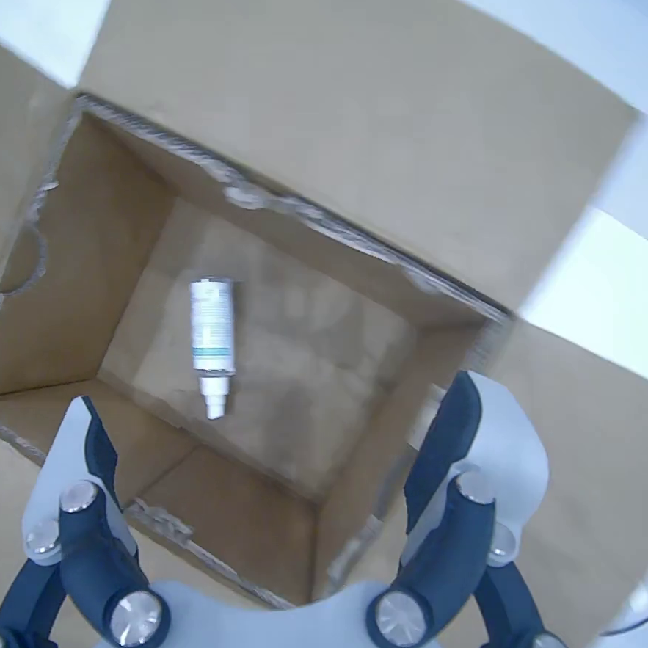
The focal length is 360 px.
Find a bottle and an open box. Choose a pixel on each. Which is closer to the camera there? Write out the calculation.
Bottle: pixel (210, 334), depth ~ 33.3 cm
Open box: pixel (339, 83), depth ~ 18.7 cm
Comparison: 18.7 < 33.3
Closer: open box
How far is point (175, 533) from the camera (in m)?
0.237
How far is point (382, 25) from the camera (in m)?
0.178
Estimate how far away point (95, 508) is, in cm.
7.4
